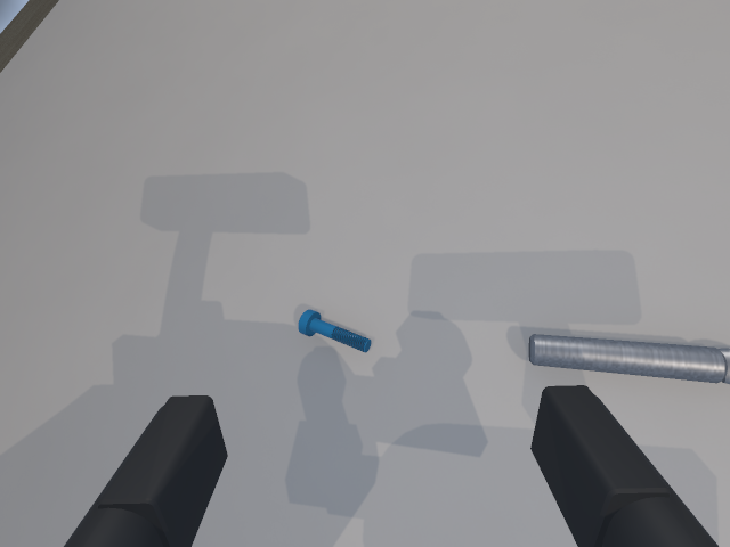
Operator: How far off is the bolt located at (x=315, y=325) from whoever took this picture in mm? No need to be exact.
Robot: 157 millimeters.
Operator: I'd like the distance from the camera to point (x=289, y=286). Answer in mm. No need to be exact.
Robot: 180 millimeters.
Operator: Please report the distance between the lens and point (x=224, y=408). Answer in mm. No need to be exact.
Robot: 163 millimeters.
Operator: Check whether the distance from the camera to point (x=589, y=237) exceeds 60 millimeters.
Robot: Yes.
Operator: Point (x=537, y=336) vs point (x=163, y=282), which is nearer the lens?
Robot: Point (x=537, y=336).
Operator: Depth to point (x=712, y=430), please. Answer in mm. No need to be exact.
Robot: 111 millimeters.
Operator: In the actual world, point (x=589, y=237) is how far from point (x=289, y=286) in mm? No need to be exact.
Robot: 133 millimeters.
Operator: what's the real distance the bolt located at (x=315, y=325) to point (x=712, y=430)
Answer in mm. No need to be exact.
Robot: 138 millimeters.
